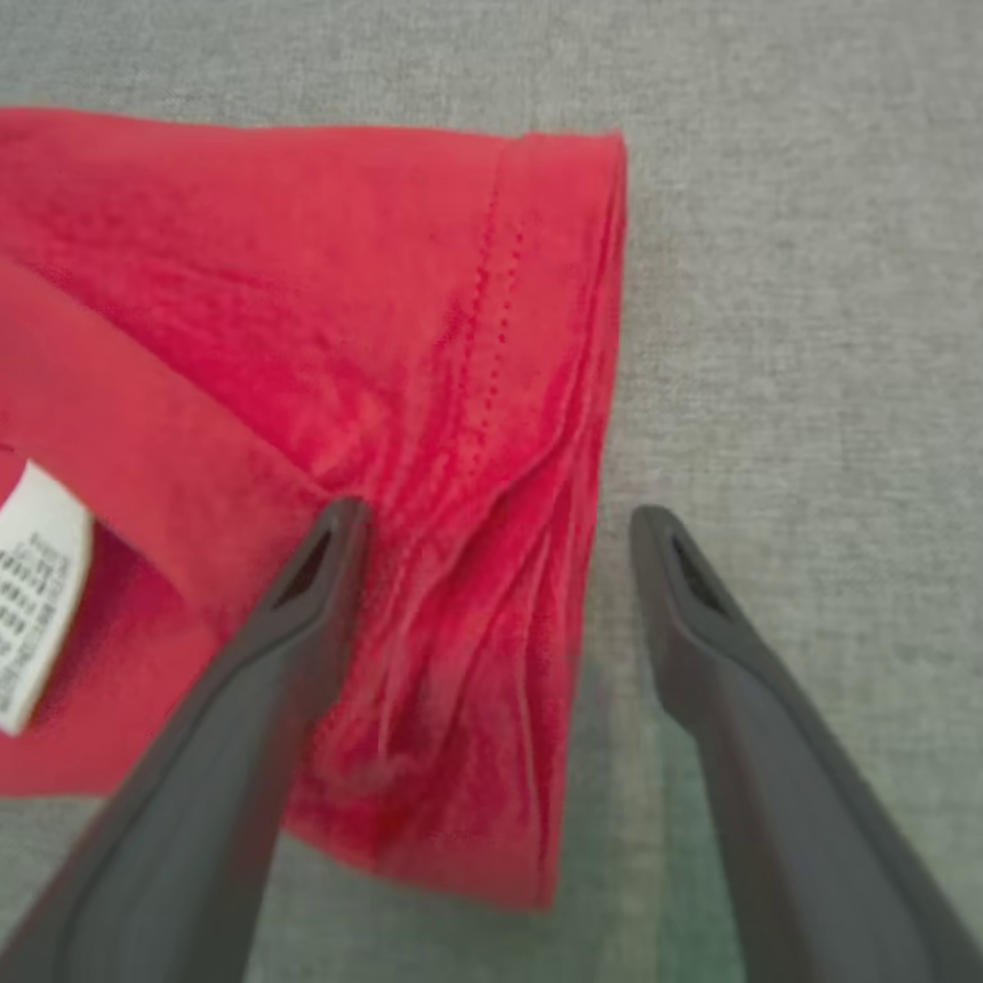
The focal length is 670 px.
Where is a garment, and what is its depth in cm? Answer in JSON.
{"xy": [257, 322], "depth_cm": 11.1}
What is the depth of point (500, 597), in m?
0.096
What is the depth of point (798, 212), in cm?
11.5
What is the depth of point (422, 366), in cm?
10.6
